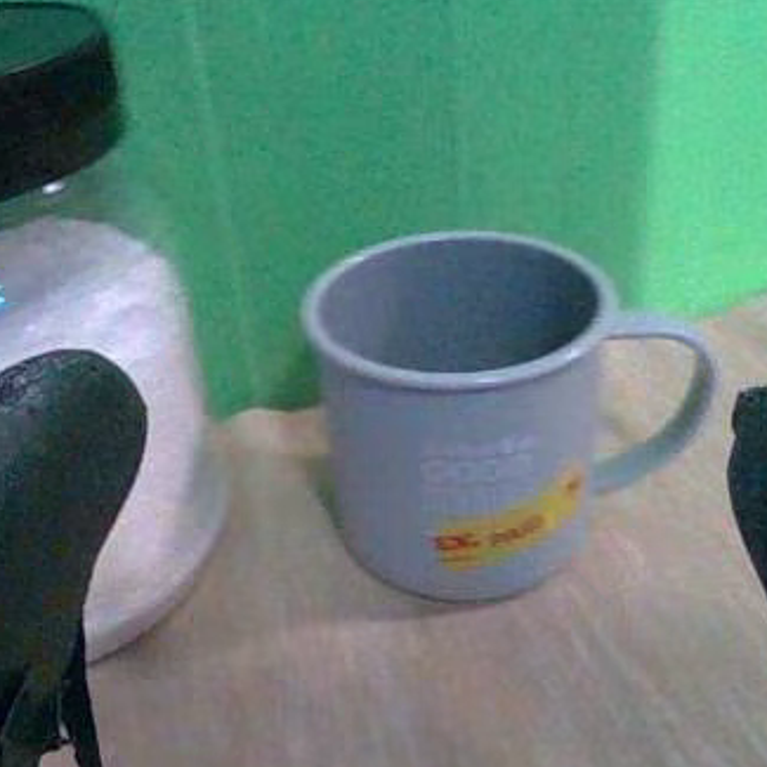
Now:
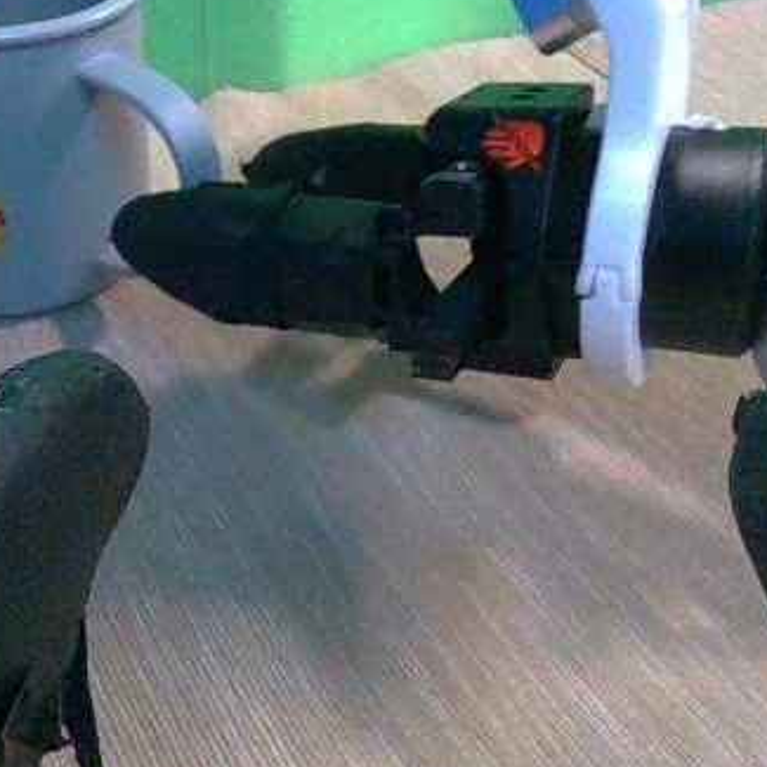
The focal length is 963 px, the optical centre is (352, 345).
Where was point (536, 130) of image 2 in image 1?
out of view
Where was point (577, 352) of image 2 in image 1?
out of view
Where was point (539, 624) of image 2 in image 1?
out of view
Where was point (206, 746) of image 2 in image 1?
out of view
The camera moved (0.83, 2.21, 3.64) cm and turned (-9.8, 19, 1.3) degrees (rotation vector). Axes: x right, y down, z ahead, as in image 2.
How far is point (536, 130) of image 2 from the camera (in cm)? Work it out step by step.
Match in image 1: out of view, so can't triangulate
Depth ≈ 18.3 cm
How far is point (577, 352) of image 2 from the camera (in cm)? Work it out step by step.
Match in image 1: out of view, so can't triangulate
Depth ≈ 20.2 cm
